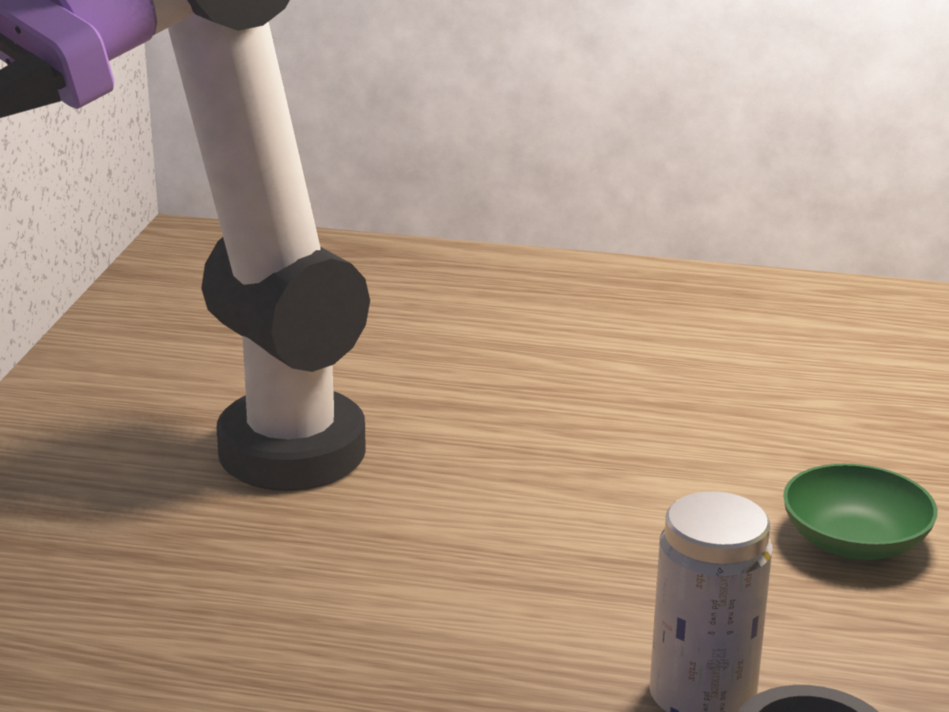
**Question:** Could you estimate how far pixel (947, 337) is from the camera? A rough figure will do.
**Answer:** Approx. 1.6 metres

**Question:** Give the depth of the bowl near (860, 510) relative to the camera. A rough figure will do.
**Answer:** Approx. 1.4 metres

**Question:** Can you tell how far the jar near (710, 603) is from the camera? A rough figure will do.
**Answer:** Approx. 1.1 metres

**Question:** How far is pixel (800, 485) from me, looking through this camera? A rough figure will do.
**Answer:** Approx. 1.3 metres

